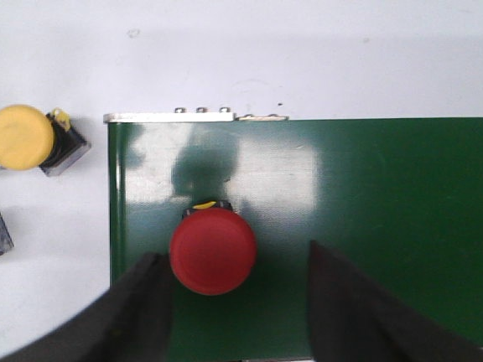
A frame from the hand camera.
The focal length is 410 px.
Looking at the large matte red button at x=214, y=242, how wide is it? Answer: It measures about 3.8 centimeters.
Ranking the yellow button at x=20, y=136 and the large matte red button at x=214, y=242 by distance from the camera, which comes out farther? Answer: I'd go with the yellow button.
